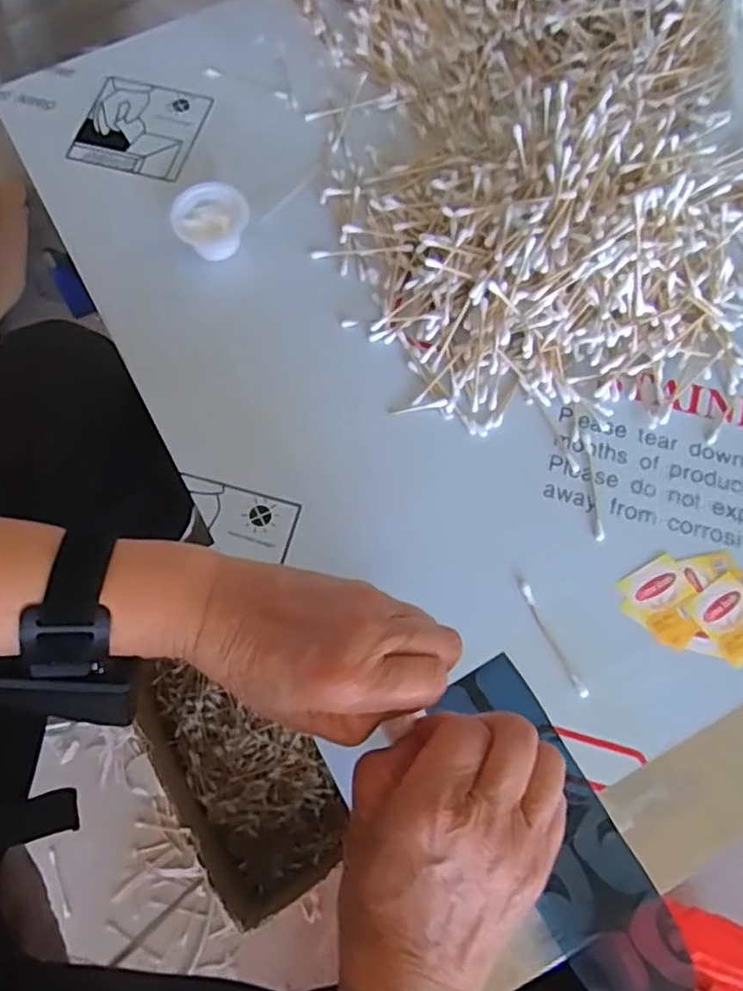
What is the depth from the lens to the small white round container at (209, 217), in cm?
49.1
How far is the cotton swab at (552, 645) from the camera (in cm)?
40.5
